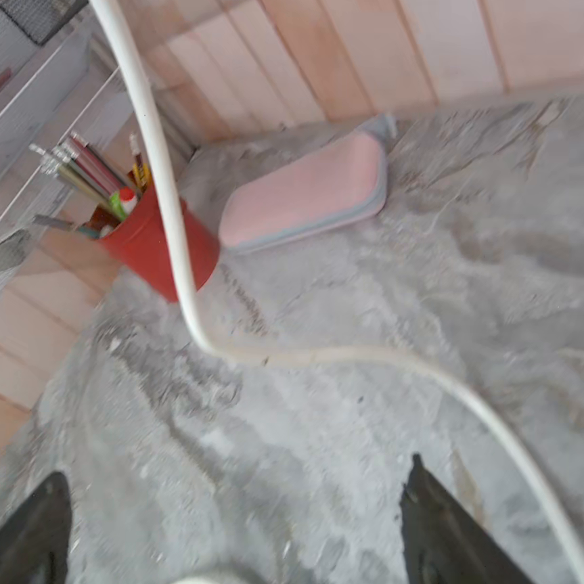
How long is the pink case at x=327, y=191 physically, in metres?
Approx. 0.176 metres
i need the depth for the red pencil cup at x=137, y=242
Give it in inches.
Approx. 17.9 inches
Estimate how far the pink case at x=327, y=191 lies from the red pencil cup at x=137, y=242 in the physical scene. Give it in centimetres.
Approx. 19.2 centimetres
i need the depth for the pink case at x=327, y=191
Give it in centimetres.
Approx. 39.8 centimetres
